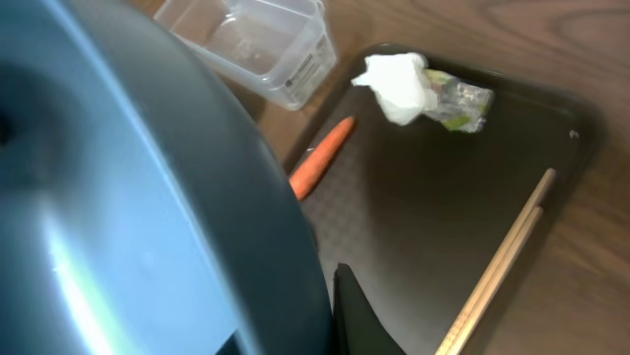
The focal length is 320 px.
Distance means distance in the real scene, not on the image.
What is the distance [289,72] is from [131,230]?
32.1 centimetres

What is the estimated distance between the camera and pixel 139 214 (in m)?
0.133

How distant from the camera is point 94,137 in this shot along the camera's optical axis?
0.430 feet

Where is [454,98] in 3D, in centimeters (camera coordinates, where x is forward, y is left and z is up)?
(36.9, -16.5, 9.0)

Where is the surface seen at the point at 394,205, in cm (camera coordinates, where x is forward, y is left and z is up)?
(37.3, -9.6, -3.4)

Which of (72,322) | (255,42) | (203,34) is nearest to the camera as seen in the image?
(72,322)

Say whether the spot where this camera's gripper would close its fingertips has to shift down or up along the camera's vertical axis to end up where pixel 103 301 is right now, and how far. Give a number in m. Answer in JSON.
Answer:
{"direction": "down", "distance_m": 0.025}

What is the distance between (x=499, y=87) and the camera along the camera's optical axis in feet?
1.221

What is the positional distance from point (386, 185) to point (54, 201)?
0.317 m

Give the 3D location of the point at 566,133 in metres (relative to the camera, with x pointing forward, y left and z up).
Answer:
(0.329, -0.265, 0.044)

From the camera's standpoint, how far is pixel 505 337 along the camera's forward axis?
0.295m

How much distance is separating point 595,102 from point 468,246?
202mm

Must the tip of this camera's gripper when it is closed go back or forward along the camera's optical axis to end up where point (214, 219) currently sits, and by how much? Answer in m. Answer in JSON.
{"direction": "back", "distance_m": 0.041}

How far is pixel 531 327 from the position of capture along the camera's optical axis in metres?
0.290

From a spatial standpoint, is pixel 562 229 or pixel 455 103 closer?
pixel 562 229

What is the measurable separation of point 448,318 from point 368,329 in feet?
0.982

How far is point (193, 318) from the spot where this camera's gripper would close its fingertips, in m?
0.064

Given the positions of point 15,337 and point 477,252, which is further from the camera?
point 477,252

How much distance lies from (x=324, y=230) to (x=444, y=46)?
11.37 inches

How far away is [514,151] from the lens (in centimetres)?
34.3

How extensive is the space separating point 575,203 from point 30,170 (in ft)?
1.379

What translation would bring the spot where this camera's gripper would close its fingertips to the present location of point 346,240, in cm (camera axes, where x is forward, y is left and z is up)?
(28.6, -4.1, -4.1)

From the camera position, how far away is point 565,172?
12.48 inches

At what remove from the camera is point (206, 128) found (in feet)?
0.205

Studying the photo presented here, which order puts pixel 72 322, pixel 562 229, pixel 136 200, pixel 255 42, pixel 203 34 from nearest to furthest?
1. pixel 136 200
2. pixel 72 322
3. pixel 562 229
4. pixel 255 42
5. pixel 203 34

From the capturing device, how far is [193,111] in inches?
2.45

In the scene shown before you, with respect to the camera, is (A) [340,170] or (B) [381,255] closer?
(B) [381,255]
